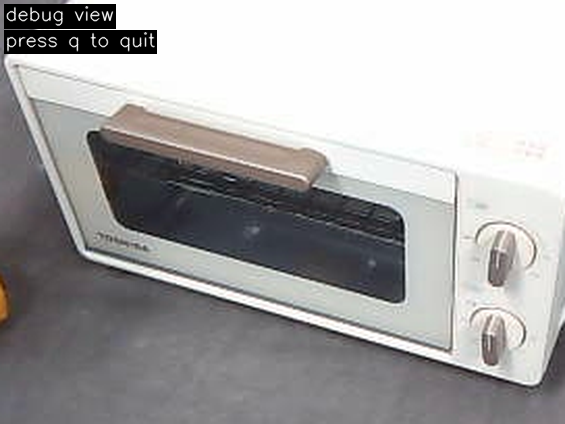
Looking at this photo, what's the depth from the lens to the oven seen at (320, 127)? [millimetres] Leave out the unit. 553
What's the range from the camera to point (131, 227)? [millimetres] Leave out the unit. 712
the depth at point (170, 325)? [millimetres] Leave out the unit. 723
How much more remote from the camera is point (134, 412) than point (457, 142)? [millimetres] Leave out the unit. 133
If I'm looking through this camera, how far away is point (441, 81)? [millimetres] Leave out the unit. 577
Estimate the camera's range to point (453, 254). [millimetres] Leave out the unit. 566
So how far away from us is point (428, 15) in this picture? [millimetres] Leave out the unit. 632
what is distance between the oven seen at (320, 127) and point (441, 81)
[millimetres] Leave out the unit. 84
